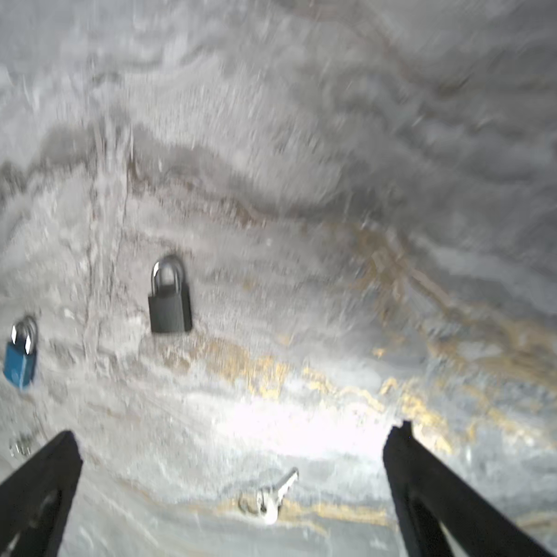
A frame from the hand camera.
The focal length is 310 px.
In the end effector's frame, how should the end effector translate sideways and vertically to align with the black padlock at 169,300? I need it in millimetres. 42 millimetres left, 29 millimetres down.
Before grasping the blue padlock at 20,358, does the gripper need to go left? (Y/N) Y.
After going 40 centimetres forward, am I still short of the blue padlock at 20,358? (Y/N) N.
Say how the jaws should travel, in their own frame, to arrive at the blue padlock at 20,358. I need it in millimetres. 206 millimetres left, 124 millimetres down, 179 millimetres forward.
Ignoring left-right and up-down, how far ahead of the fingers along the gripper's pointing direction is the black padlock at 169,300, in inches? 5.0 inches.
